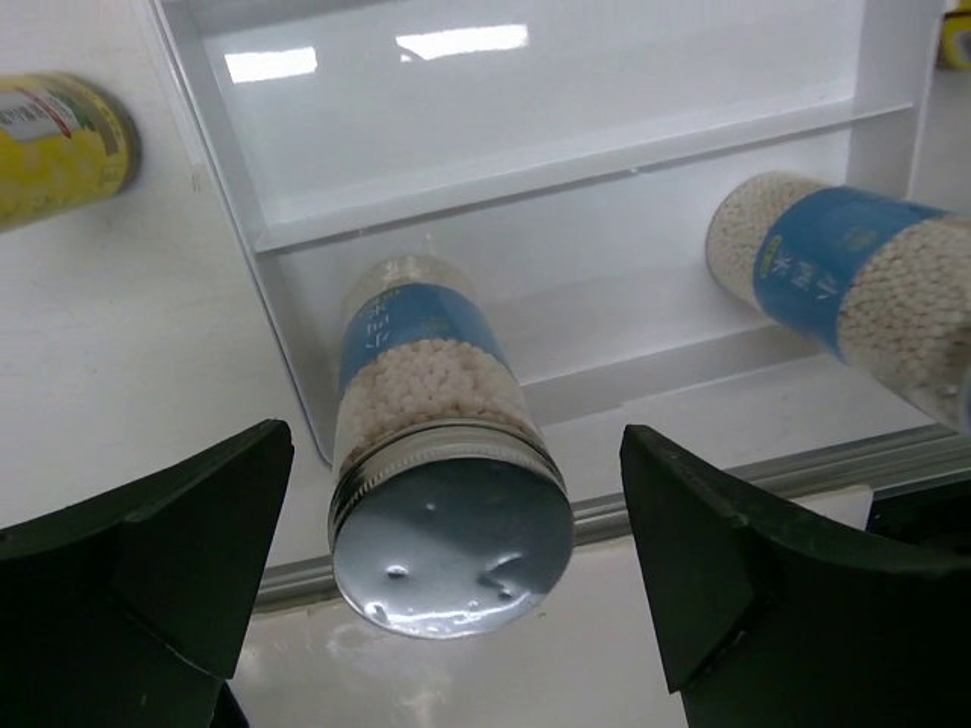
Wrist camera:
(1) Does the slim yellow bottle sit on the left-hand side of the gripper in this picture? Reply YES or NO.
Solution: YES
(2) left/right distance from the fingertips to the white tray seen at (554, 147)
Solution: For the white tray: 3.8 cm to the right.
(3) Estimate how far from the lens the slim yellow bottle is.
Solution: It's roughly 17.7 cm from the lens.
(4) What's the forward offset of the white tray from the fingertips along the tool axis?
Solution: Something like 14.6 cm.
